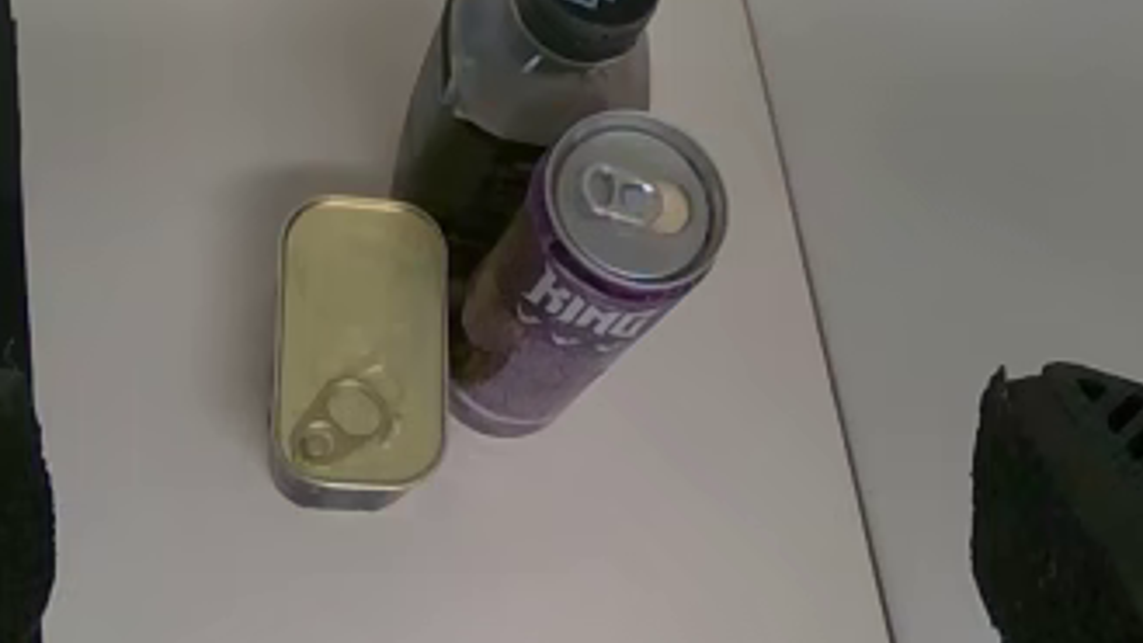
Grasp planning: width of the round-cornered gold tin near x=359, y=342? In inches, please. 2.2
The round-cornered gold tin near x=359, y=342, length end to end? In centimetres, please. 10.4
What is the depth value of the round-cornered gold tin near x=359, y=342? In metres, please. 0.452
